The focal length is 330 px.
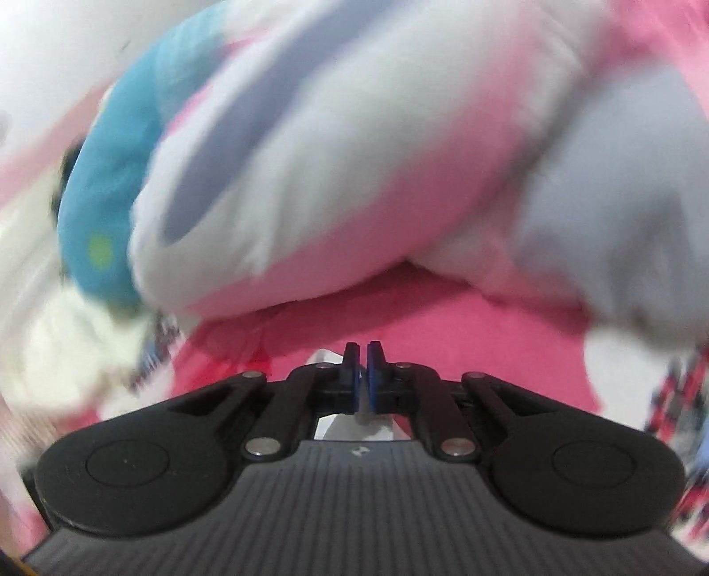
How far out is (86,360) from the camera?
35.4 cm

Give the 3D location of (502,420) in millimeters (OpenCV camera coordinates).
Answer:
(33, 33, 66)

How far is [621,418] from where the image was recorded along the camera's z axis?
0.136 m

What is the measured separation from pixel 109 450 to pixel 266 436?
3.6cm

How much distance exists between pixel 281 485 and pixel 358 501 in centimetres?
1.4

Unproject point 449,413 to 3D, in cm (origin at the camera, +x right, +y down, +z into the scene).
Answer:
(2.1, 3.3, 7.2)

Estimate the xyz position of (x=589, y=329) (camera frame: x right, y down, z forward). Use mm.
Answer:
(156, 36, 183)

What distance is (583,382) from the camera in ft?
0.532

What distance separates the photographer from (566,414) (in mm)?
63

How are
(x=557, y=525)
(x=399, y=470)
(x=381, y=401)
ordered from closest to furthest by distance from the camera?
1. (x=557, y=525)
2. (x=399, y=470)
3. (x=381, y=401)

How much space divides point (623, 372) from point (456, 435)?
17.3cm

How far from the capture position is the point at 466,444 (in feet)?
0.198

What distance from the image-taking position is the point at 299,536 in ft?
0.127

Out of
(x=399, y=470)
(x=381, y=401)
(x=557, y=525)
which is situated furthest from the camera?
(x=381, y=401)

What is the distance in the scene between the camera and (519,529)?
0.121 ft

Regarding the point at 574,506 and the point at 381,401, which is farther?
the point at 381,401

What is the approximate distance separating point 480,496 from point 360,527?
2.2 cm

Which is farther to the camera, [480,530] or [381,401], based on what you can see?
[381,401]

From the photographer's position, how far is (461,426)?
0.066 metres

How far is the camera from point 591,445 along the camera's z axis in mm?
52

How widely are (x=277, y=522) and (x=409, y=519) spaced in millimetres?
22

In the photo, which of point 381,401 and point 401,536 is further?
point 381,401

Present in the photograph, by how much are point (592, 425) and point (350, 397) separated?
2.68 inches
